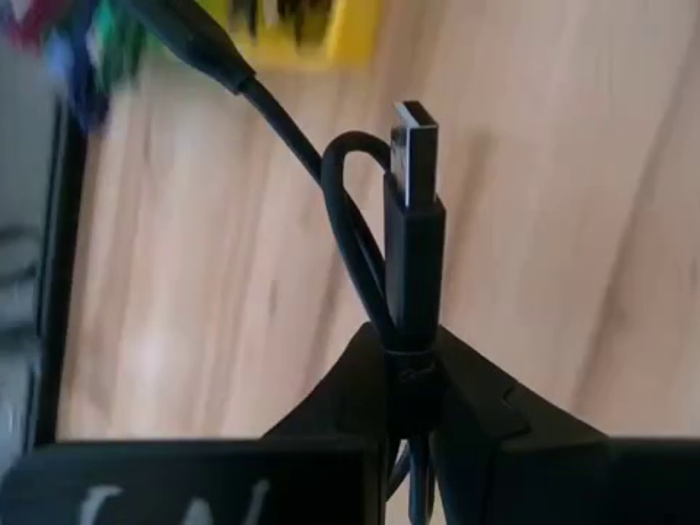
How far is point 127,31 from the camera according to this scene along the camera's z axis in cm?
25.5

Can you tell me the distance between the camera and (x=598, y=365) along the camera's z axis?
221mm

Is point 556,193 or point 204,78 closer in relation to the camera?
point 556,193

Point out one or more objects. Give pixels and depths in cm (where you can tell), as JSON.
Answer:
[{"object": "black USB cable", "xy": [349, 219]}, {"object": "plug", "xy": [413, 315], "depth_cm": 8.5}]

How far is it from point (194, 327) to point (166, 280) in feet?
0.137

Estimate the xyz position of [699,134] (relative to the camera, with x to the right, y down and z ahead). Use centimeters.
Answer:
(15.1, -5.5, 19.8)

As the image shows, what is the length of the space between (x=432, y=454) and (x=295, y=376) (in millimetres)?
222

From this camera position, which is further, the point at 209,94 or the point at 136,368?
the point at 136,368

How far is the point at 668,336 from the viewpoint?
0.207 meters

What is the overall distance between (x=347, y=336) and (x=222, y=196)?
12.9cm

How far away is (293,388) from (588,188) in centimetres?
20.6

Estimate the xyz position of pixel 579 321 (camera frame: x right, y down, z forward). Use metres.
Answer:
(0.111, 0.029, 0.224)

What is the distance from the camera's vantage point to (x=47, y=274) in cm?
39.4

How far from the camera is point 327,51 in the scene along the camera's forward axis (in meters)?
0.226

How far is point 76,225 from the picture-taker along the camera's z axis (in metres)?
0.394

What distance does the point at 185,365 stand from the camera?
347 mm

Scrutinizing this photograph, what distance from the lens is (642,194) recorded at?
209 mm
